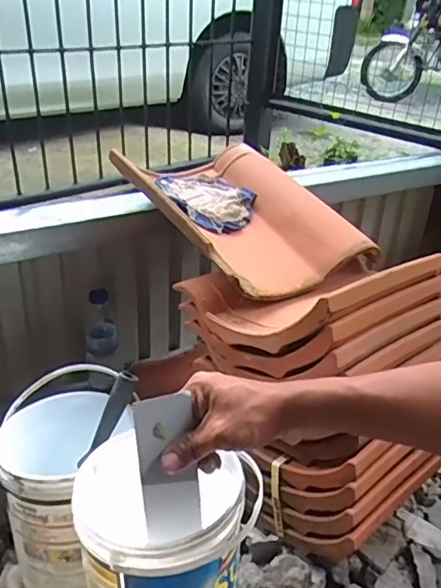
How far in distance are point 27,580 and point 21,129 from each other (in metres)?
1.755

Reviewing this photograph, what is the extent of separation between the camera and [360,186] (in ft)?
3.577

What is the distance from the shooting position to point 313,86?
2.603m

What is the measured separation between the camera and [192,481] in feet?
1.665

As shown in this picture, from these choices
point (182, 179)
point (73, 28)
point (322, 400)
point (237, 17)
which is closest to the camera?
point (322, 400)

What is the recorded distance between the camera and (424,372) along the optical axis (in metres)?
0.438

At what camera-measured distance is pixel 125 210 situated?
891mm

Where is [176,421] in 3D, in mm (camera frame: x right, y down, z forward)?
(-39, 114, 493)

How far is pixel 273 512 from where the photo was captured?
2.340 ft

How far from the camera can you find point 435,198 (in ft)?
4.270

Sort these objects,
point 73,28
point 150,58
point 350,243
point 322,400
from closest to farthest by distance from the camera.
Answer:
point 322,400
point 350,243
point 73,28
point 150,58

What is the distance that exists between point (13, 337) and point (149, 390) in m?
0.250

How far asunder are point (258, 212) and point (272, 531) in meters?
0.469

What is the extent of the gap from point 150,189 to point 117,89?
1656 mm

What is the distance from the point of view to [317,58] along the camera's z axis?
7.756 feet

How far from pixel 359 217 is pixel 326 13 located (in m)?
1.482

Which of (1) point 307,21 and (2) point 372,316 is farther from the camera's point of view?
(1) point 307,21

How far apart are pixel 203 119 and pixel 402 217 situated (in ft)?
5.599

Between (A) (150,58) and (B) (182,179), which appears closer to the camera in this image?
(B) (182,179)

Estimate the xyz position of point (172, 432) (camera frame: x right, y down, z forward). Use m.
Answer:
(-0.043, 0.124, 0.492)

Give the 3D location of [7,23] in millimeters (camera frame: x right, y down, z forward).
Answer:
(-698, -888, 1800)

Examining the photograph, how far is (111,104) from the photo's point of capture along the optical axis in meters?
2.286

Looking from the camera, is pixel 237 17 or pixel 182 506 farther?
pixel 237 17
